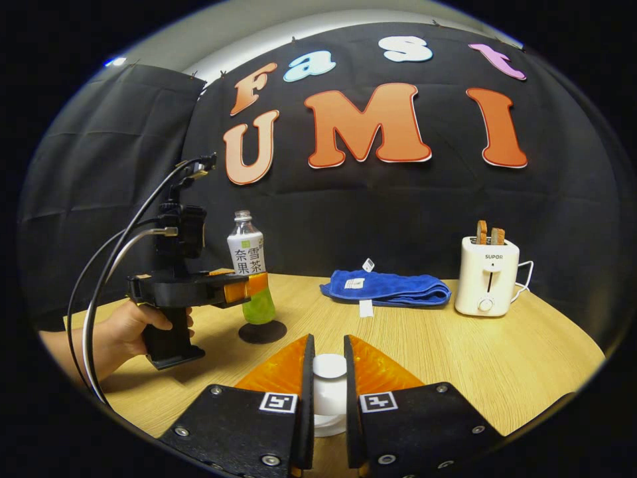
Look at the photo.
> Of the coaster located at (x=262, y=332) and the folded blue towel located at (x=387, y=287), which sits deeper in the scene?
the folded blue towel
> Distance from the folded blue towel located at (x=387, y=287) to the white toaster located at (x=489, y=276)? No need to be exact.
25 cm
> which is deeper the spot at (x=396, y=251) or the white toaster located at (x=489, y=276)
the spot at (x=396, y=251)
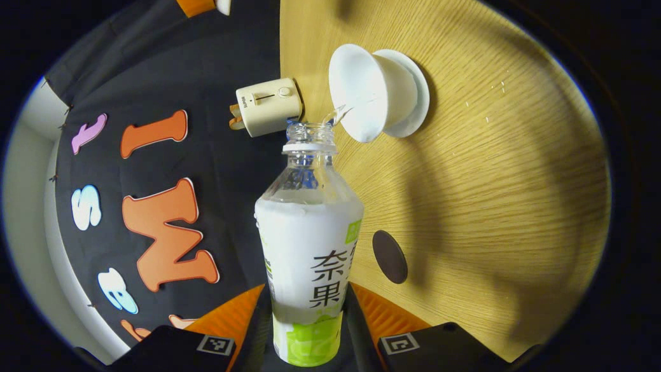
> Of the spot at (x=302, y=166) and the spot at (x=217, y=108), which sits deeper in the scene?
the spot at (x=217, y=108)
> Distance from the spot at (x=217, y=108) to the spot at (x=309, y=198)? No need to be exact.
65 cm
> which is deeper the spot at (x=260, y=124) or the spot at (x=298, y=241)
the spot at (x=260, y=124)
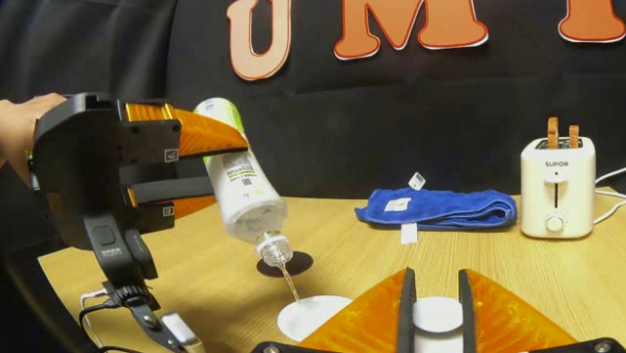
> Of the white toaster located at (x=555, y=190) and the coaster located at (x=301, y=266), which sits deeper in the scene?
the coaster
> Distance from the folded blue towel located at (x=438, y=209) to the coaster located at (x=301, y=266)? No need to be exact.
29 cm
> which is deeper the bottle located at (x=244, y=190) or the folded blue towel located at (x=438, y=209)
the folded blue towel
